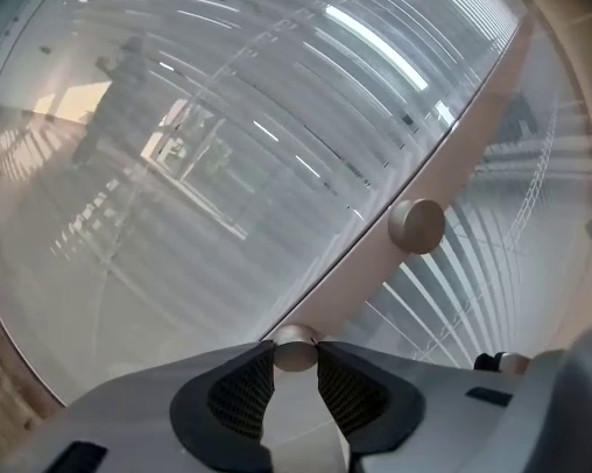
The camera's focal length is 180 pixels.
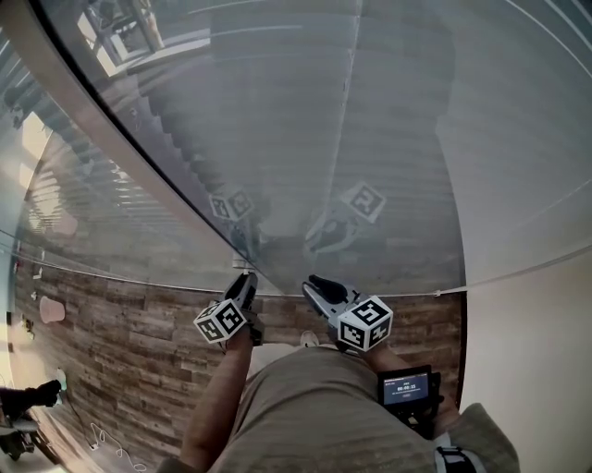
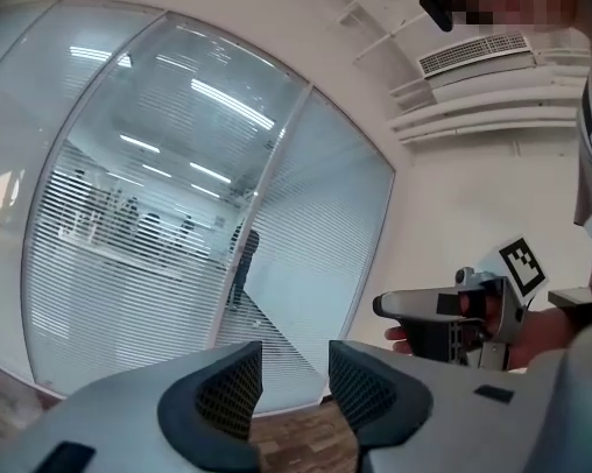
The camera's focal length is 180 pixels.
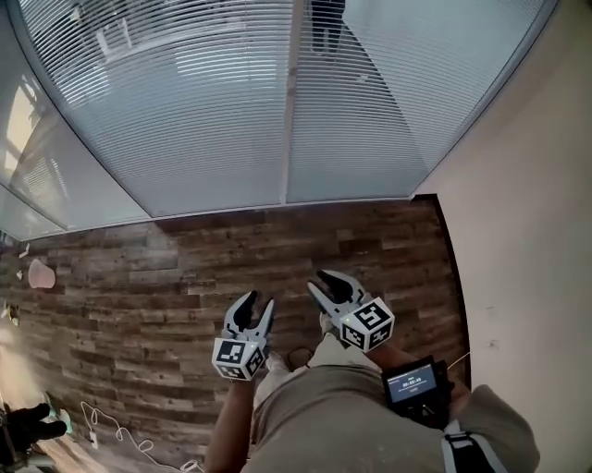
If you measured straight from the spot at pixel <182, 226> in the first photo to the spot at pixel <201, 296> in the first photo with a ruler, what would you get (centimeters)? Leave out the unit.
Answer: 5.8
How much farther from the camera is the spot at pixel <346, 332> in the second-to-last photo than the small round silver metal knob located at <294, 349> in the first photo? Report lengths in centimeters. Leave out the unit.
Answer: 127.0
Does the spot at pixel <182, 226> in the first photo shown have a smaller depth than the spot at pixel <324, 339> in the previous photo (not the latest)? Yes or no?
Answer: Yes
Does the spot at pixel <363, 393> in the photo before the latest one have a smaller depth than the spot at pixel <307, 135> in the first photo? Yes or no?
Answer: Yes
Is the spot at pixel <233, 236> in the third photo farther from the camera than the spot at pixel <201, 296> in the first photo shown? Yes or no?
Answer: Yes
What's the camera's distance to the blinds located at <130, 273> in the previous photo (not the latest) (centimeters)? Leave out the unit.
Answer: 59.6
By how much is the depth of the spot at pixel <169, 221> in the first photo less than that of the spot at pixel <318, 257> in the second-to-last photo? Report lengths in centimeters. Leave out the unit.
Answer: 104.0
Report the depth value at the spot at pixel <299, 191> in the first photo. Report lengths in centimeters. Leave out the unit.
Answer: 12.2
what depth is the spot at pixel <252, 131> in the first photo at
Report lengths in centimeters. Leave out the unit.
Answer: 11.3
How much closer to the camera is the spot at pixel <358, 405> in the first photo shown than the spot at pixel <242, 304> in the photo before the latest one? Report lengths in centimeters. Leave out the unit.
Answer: 83.8
